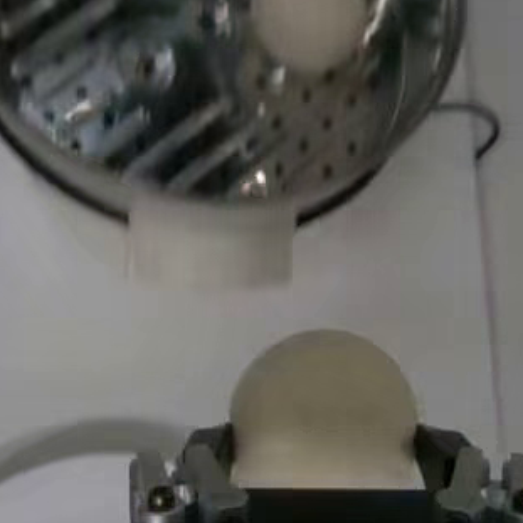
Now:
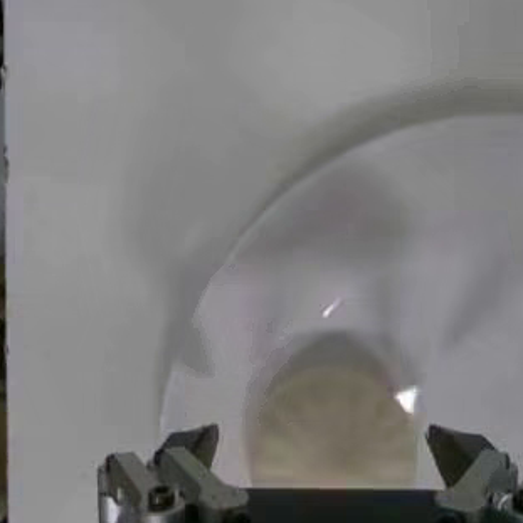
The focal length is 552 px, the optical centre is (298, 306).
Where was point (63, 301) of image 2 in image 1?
out of view
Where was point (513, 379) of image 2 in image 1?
out of view
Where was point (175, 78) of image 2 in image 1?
out of view
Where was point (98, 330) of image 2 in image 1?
out of view
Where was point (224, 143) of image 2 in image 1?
out of view
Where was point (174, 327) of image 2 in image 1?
out of view
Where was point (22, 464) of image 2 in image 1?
out of view
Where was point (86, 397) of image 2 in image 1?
out of view
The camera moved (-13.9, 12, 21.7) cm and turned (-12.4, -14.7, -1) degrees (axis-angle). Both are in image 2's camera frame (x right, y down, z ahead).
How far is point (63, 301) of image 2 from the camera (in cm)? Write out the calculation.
Same point in image 1: out of view, so can't triangulate
Depth ≈ 27.5 cm
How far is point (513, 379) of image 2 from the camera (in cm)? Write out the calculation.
Same point in image 1: out of view, so can't triangulate
Depth ≈ 27.5 cm
